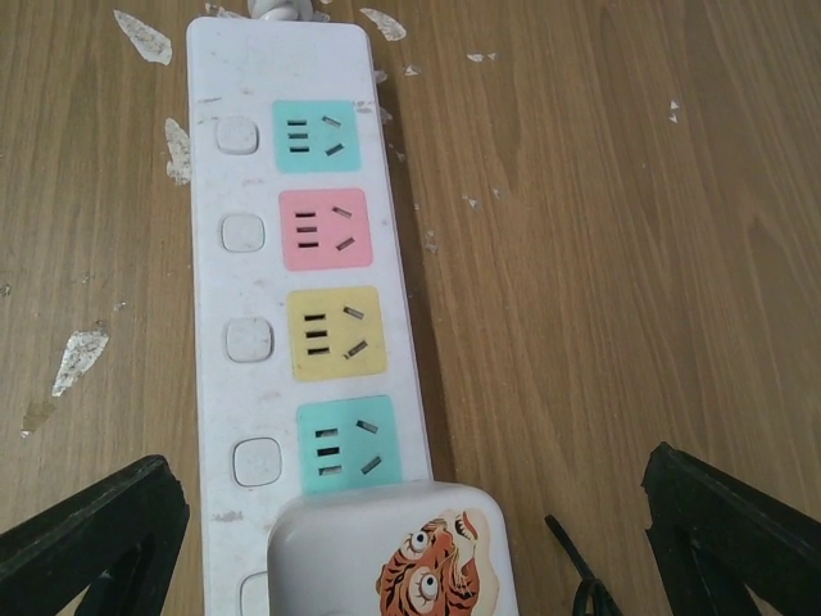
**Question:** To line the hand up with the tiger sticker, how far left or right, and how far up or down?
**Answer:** 6 mm to the right; 32 mm down

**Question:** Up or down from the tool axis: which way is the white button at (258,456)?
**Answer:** down

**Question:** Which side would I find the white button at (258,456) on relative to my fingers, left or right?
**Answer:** left

